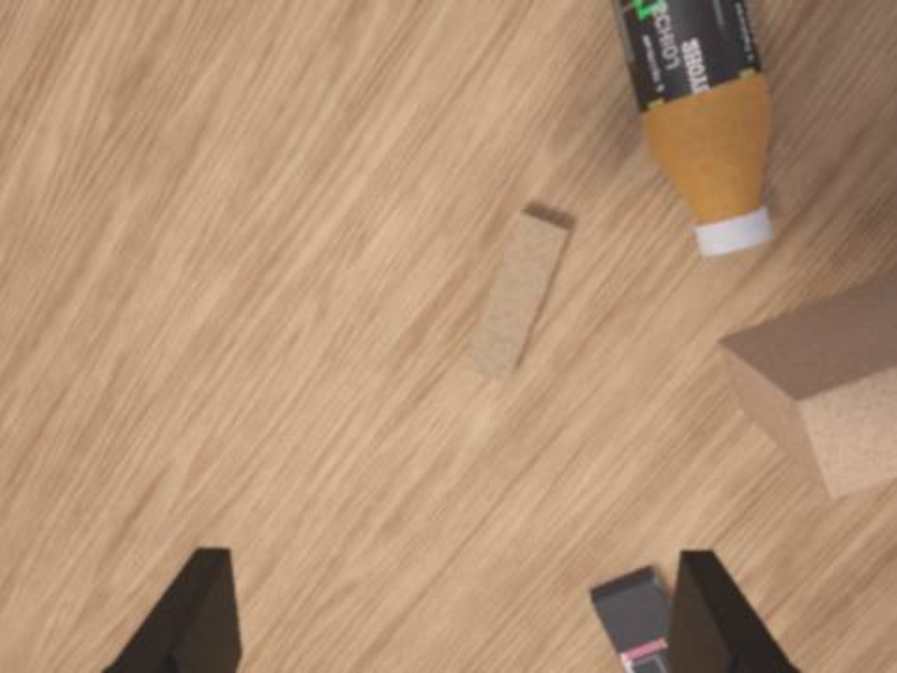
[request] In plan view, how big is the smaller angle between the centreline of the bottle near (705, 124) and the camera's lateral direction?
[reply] about 72 degrees
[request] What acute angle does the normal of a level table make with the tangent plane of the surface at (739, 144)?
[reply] about 66 degrees
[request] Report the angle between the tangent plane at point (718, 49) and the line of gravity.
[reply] about 80 degrees
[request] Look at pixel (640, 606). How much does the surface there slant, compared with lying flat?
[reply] about 0 degrees
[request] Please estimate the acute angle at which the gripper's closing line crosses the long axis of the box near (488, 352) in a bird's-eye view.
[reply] about 70 degrees
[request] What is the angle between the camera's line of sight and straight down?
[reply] about 13 degrees
